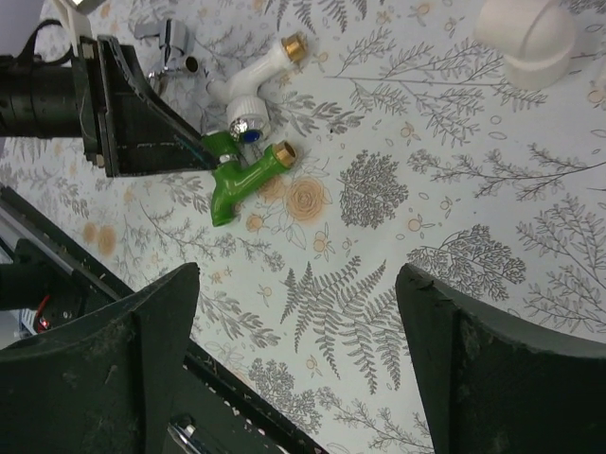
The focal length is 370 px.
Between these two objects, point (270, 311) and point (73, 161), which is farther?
point (73, 161)

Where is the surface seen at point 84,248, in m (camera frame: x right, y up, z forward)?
(-0.290, -0.027, 0.492)

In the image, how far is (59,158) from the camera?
21.34 inches

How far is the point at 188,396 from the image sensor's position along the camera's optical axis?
374 mm

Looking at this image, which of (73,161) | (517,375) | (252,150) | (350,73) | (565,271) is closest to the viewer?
(517,375)

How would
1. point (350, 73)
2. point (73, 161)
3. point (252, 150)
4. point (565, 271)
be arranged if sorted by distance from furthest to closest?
point (73, 161), point (252, 150), point (350, 73), point (565, 271)

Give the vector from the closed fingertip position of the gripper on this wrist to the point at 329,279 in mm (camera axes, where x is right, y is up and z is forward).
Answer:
(26, -25, 159)

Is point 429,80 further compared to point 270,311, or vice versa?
point 270,311

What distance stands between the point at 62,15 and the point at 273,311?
0.930 feet

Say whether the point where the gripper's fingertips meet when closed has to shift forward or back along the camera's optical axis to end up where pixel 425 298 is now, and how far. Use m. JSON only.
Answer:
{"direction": "back", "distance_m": 0.035}

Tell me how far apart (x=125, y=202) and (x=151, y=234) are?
65 millimetres

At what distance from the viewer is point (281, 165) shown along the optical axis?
320mm

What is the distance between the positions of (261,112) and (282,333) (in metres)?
0.20

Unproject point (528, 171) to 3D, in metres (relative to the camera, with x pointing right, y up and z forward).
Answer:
(0.149, 0.037, 0.241)

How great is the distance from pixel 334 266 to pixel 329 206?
1.97 inches

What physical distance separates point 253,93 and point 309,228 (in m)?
0.14

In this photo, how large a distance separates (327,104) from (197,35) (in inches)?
7.80

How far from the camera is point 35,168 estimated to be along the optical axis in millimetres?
576

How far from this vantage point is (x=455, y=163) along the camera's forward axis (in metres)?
0.27

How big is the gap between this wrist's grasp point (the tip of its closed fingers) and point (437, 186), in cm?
16.5

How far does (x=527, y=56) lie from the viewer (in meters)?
0.21

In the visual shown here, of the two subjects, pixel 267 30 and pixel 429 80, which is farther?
pixel 267 30

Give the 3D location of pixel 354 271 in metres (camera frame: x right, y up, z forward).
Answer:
(0.043, -0.035, 0.297)

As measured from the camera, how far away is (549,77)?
0.23 meters

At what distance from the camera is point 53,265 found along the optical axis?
511 millimetres

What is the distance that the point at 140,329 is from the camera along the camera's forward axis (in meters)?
0.10

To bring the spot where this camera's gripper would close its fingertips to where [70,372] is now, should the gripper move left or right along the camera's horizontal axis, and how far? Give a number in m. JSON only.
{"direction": "left", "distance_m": 0.040}
